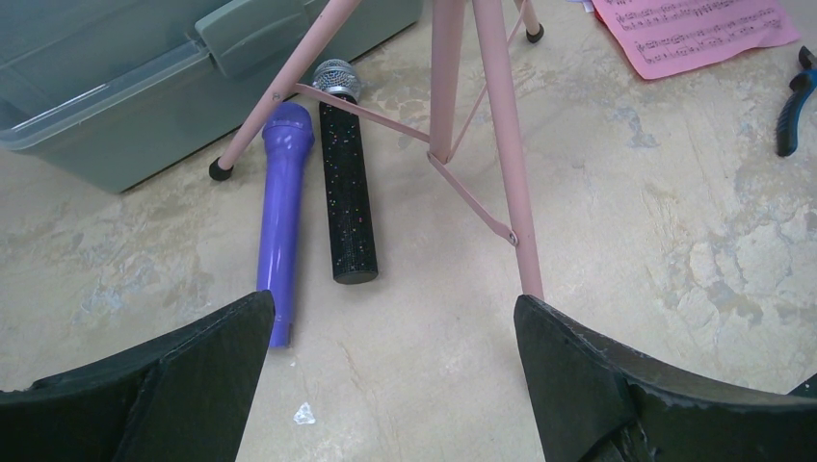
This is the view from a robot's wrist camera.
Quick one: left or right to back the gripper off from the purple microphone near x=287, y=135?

right

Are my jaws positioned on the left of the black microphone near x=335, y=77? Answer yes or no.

No.

